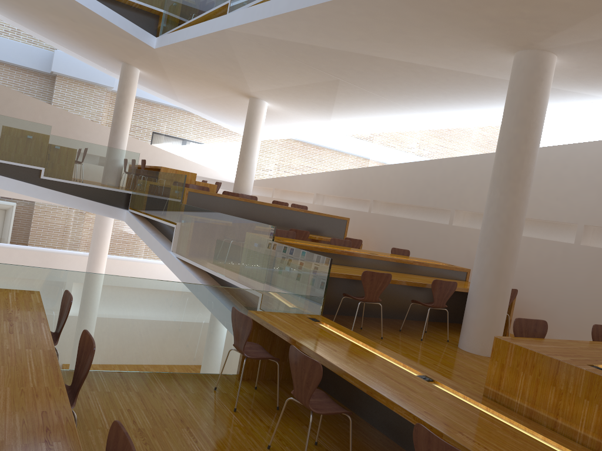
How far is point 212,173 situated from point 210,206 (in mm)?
7480

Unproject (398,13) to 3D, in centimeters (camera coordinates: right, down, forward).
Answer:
(100, -216, 532)

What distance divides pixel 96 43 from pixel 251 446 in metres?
10.8

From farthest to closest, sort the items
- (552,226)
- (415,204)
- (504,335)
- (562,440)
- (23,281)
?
1. (415,204)
2. (552,226)
3. (504,335)
4. (23,281)
5. (562,440)

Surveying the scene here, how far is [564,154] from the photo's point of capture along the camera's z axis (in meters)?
7.02

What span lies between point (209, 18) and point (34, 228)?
832cm

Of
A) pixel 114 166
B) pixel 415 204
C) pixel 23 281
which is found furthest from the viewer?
pixel 114 166

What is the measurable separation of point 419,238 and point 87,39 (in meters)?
8.51

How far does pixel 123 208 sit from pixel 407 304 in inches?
247

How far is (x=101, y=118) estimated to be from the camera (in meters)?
14.2

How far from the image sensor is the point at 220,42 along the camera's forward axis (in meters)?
8.24

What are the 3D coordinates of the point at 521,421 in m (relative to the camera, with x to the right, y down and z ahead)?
(1.22, 1.09, 2.88)

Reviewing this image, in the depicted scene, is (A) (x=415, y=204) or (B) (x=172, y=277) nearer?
(A) (x=415, y=204)

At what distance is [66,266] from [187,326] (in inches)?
431

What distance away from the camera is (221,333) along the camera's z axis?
14.8ft

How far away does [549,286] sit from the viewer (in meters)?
6.93

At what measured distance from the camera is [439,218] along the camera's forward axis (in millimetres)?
9121

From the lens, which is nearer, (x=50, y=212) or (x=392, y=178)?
(x=392, y=178)

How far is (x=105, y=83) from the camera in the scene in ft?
46.3

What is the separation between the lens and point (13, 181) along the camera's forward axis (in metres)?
9.21

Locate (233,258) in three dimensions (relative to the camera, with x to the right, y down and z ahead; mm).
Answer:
(-844, 406, 6484)

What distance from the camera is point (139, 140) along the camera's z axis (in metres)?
14.7
